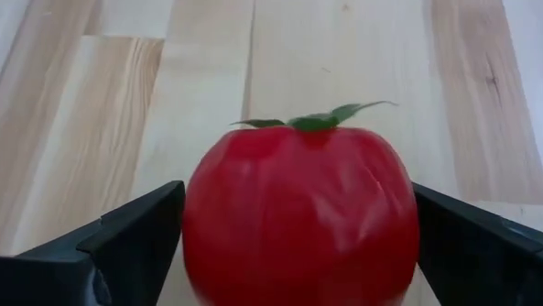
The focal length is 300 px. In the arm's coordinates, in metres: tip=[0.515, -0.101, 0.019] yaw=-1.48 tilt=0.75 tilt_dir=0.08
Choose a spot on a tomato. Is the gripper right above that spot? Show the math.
Tomato: at (300, 226)
Where the gripper would land: (289, 196)
Error right in the picture ~ -0.001 m
Error up in the picture ~ -0.015 m
Picture right, in the arm's axes = (cos(yaw), sin(yaw)) = (cos(-1.48), sin(-1.48)) = (0.091, -0.996)
Picture up, in the arm's axes = (-sin(yaw), cos(yaw)) = (0.996, 0.091)
Move = error right * picture right + error up * picture up = -0.001 * (0.091, -0.996) + (-0.015) * (0.996, 0.091) = (-0.015, 0.000) m
New position = tip + move = (0.515, -0.101) + (-0.015, 0.000) = (0.500, -0.101) m
Distance to move = sqrt((-0.015)**2 + 0.000**2) = 0.015 m
Lined up (within 0.02 m)? 0.015 < 0.02, so yes
